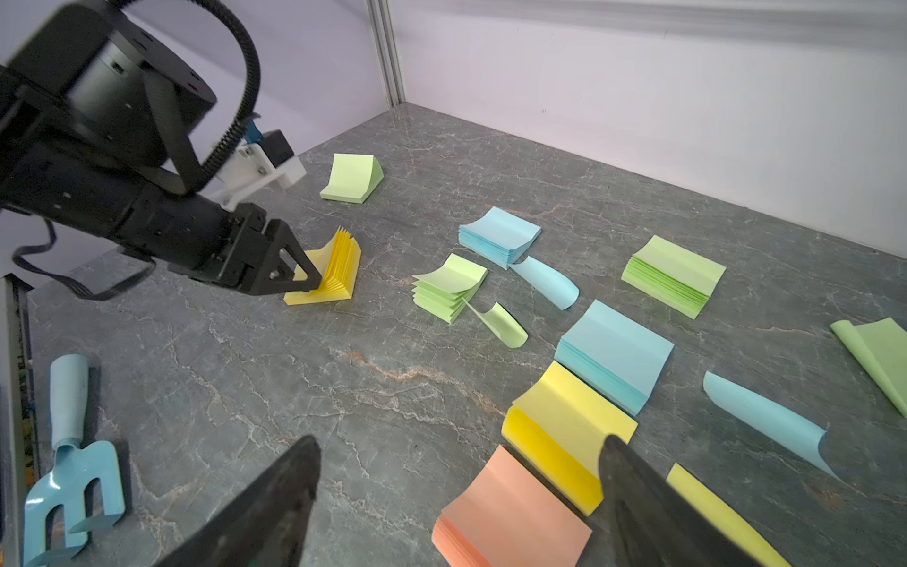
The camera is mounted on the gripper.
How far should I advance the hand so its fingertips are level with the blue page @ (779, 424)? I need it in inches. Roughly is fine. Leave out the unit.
4
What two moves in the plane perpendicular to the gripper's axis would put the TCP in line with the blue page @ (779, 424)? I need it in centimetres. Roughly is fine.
right by 25, down by 12
